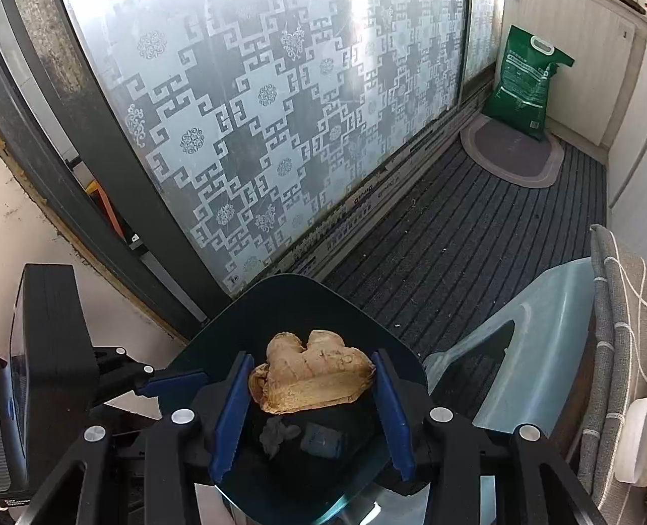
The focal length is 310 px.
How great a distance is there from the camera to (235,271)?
462 mm

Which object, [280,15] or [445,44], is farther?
[445,44]

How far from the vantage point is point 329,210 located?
588mm

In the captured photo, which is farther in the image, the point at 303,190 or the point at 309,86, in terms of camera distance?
the point at 303,190

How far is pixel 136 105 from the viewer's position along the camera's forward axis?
8.51 inches

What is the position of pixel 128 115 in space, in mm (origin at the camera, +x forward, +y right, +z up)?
(215, -174, 136)

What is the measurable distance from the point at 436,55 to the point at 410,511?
0.82m

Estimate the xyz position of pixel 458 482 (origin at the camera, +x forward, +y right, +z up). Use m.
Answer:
(0.050, 0.030, -0.047)

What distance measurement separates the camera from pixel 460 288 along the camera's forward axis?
62.4 centimetres

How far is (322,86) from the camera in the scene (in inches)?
15.41

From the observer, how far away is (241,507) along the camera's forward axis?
19.8cm

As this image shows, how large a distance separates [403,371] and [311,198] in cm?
33.0

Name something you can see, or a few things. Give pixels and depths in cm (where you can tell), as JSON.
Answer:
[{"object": "crumpled grey scrap", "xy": [275, 433], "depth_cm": 46.8}, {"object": "small blue bottle", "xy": [323, 440], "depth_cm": 45.3}, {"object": "patterned frosted glass door", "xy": [272, 88]}, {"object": "teal trash bin", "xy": [312, 297], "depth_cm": 34.8}]

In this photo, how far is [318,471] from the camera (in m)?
0.43

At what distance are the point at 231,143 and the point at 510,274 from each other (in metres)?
0.64

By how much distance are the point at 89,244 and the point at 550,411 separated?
361mm

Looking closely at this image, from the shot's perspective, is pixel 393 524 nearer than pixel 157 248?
Yes

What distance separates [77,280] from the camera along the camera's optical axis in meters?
0.21
